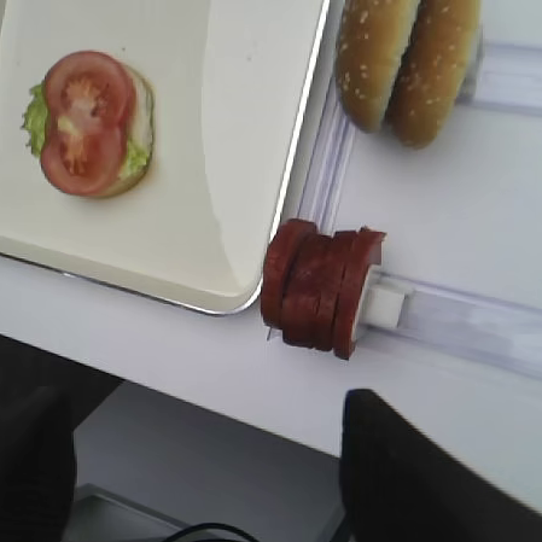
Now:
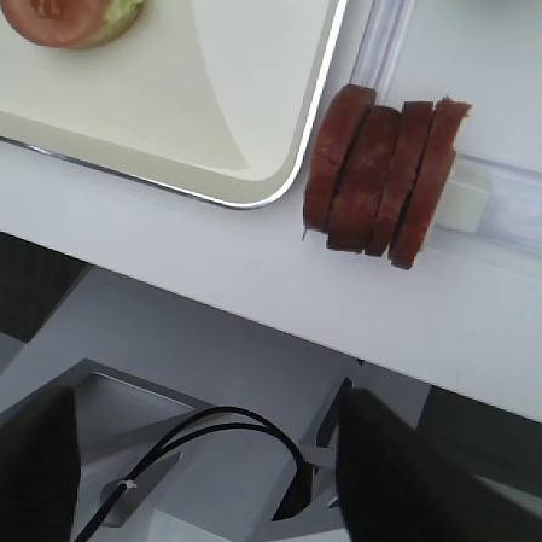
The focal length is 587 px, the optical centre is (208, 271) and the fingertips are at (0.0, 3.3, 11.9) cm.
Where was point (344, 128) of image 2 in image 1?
[286, 246]
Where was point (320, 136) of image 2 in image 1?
[268, 251]
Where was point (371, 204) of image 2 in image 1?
[311, 304]
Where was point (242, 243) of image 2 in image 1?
[221, 347]
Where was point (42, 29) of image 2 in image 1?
[71, 183]
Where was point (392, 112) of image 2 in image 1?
[326, 238]
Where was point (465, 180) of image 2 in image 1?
[385, 288]
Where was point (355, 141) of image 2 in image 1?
[296, 257]
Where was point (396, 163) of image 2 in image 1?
[327, 273]
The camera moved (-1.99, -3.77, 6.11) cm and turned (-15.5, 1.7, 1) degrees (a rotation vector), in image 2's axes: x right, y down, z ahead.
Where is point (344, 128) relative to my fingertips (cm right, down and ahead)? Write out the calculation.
Same point in image 1: (286, 246)
Lens distortion: small
Without the rotation = (286, 246) rotated by (15.5, -1.7, -1) degrees = (270, 80)
Shift in x = 270 − 344 = -74 px
Pixels from centre = 270 − 208 = 62 px
Depth = (focal length × move right − pixels from centre × move ahead) / shift = (587 × (-1.99) − 62 × 6.11) / (-74) = (-1168.13 − 378.82) / (-74) = -1546.95 / (-74) = 20.9 cm
Right of the camera = (x − centre x) × depth / focal length = (344 − 208) × 20.9 / 587 = 4.8 cm
Down from the camera = (y − centre y) × depth / focal length = (128 − 271) × 20.9 / 587 = -5.1 cm
From the fingertips = (right, down, depth) − fingertips = (4.8, -5.1, 20.9) − (0.0, 3.3, 11.9) = (4.8, -8.4, 9.0) cm
Between the fingers? no
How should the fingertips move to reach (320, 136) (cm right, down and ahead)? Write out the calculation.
Same point in image 1: (268, 251)
Lens distortion: small
Without the rotation = (268, 251) rotated by (15.5, -1.7, -1) degrees = (251, 86)
Shift in x = 251 − 320 = -69 px
Pixels from centre = 251 − 208 = 43 px
Depth = (focal length × move right − pixels from centre × move ahead) / shift = (587 × (-1.99) − 43 × 6.11) / (-69) = (-1168.13 − 262.73) / (-69) = -1430.86 / (-69) = 20.7 cm
Right of the camera = (x − centre x) × depth / focal length = (320 − 208) × 20.7 / 587 = 3.9 cm
Down from the camera = (y − centre y) × depth / focal length = (136 − 271) × 20.7 / 587 = -4.8 cm
From the fingertips = (right, down, depth) − fingertips = (3.9, -4.8, 20.7) − (0.0, 3.3, 11.9) = (3.9, -8.1, 8.8) cm
Between the fingers? no
